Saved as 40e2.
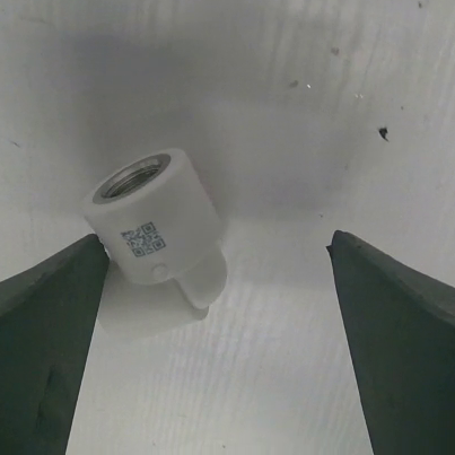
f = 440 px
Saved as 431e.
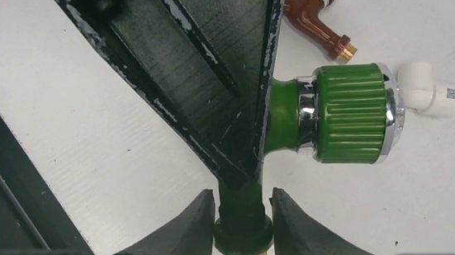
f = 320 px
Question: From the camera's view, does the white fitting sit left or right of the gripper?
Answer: right

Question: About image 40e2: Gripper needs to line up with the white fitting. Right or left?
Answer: left

